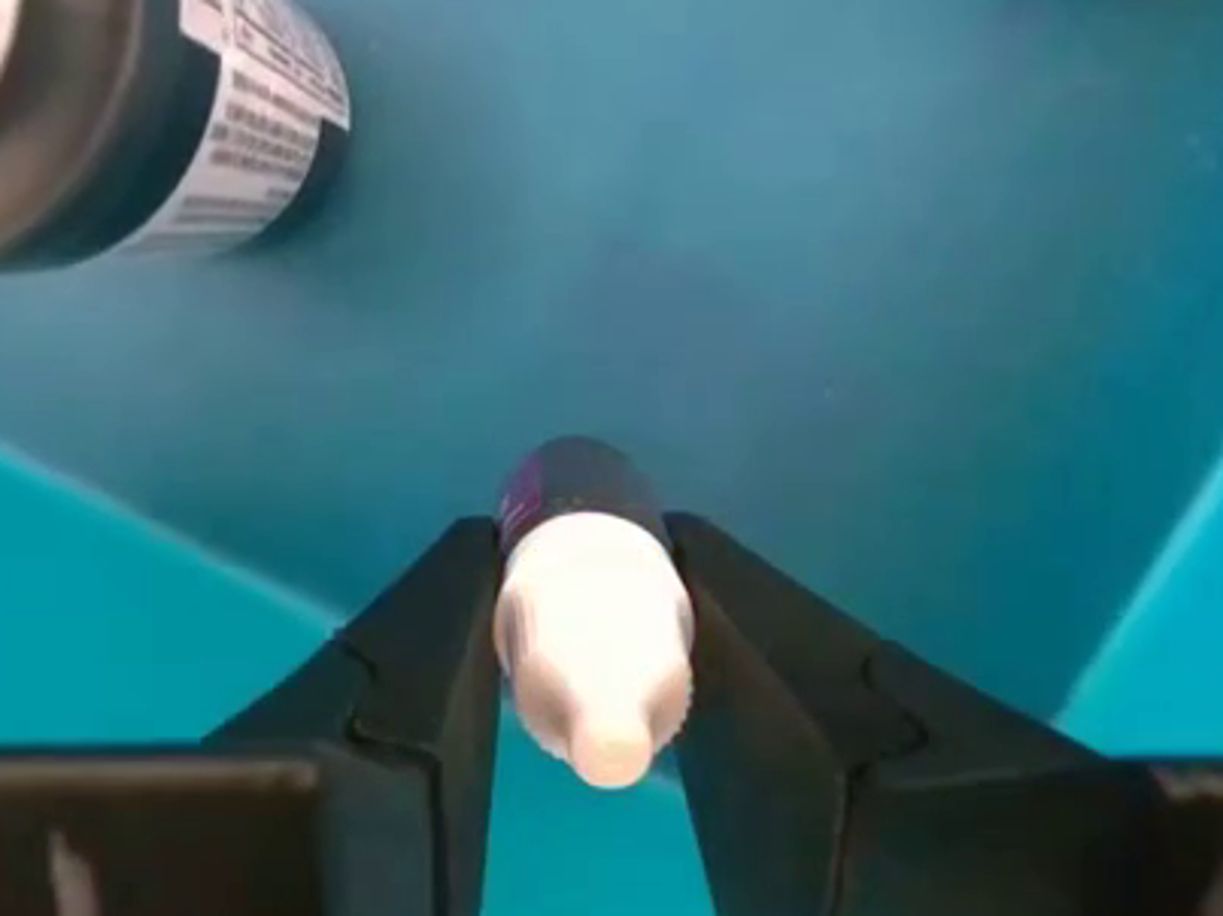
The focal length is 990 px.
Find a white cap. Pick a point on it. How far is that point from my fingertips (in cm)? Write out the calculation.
Where the fingertips would meet: pixel (590, 566), depth ≈ 11.0 cm
White cap: pixel (596, 614), depth ≈ 8.2 cm
Forward = object depth - fingertip depth = 8.2 - 11.0 = -2.8 cm
Right of the fingertips ≈ -0.2 cm
Down from the fingertips ≈ -0.1 cm
Distance = √(forward² + right² + down²) = √((-2.8)² + (-0.2)² + (-0.1)²) = 2.8 cm
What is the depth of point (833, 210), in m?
0.14
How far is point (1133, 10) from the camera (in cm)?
13.4
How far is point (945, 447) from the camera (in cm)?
14.3
